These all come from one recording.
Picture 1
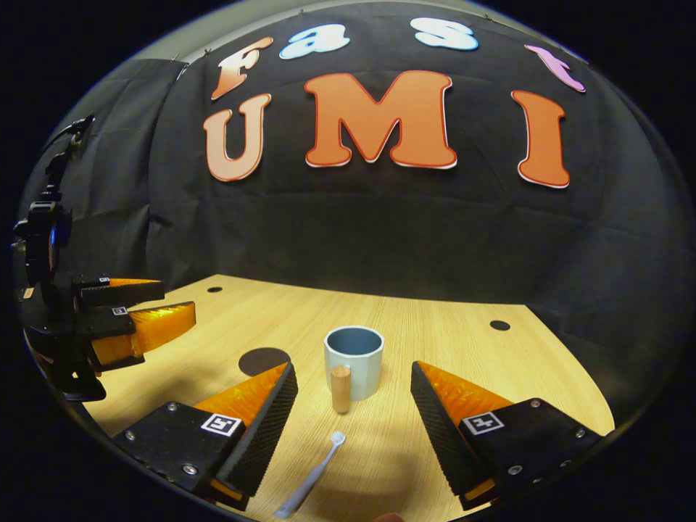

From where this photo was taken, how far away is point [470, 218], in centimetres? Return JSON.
{"value_cm": 51.7}
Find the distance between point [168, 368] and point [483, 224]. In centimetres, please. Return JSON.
{"value_cm": 78.5}
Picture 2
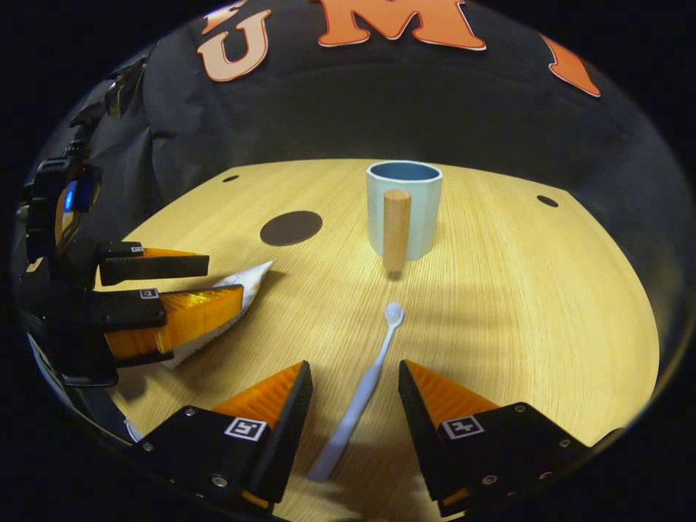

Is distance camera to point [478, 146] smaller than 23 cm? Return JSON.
{"value": false}
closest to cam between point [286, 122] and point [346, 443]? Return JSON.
{"value": "point [346, 443]"}
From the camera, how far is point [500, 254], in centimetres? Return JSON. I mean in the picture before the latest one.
{"value_cm": 52.1}
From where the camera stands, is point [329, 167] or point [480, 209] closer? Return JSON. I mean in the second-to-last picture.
{"value": "point [480, 209]"}
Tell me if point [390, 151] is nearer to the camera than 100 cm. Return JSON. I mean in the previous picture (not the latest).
{"value": true}
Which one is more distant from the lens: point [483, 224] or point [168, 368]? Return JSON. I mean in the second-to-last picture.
{"value": "point [483, 224]"}
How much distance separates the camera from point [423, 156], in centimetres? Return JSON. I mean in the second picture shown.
{"value_cm": 52.2}
